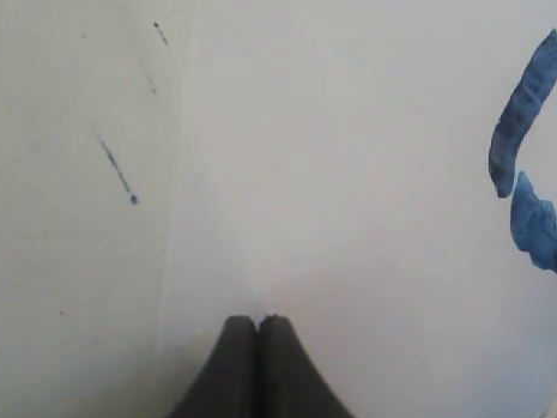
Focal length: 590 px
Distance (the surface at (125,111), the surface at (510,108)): 0.179 m
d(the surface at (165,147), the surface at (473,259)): 0.120 m
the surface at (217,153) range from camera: 0.140 m
